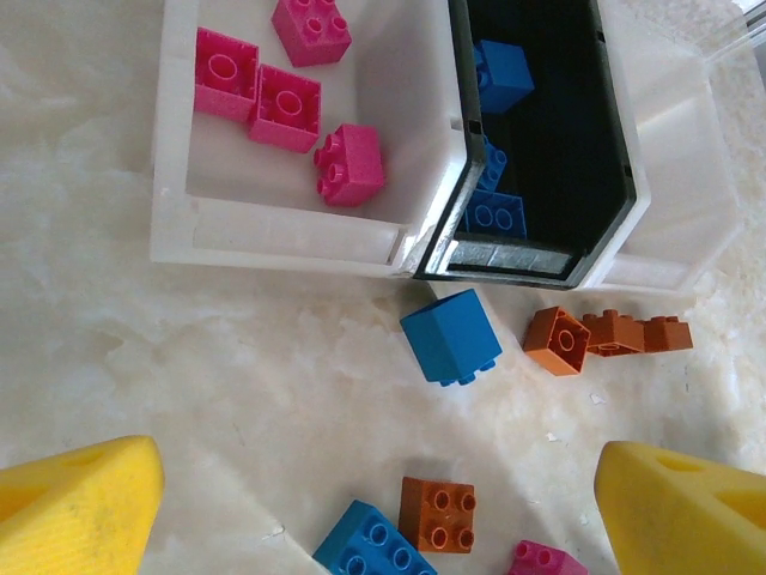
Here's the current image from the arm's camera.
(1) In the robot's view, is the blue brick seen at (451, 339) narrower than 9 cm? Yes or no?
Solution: Yes
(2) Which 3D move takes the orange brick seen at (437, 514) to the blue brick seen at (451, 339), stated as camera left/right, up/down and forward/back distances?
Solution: 0.9 cm right, 8.3 cm up, 1.3 cm forward
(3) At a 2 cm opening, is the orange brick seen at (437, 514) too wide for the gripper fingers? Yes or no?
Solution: Yes
